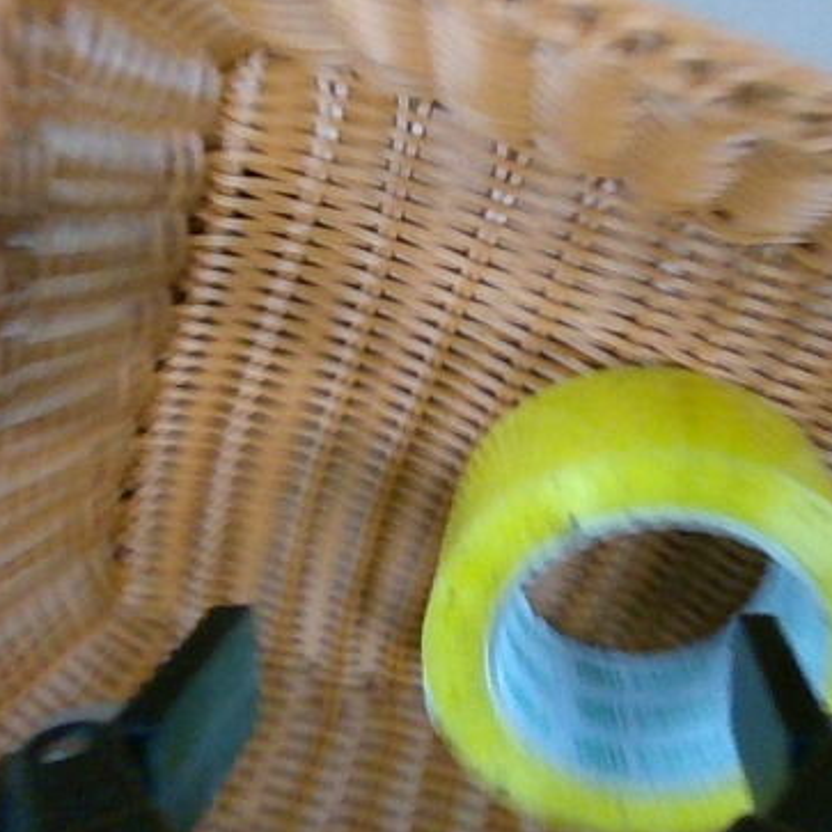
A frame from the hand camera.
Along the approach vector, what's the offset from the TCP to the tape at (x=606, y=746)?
Approximately 67 millimetres.

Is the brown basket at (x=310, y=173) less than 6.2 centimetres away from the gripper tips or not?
no

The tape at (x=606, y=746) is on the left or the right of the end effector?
From what I can see, right.

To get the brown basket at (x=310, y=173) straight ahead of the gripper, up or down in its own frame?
Move up.

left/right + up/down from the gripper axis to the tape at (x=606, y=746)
It's 25 millimetres to the right and 54 millimetres down.

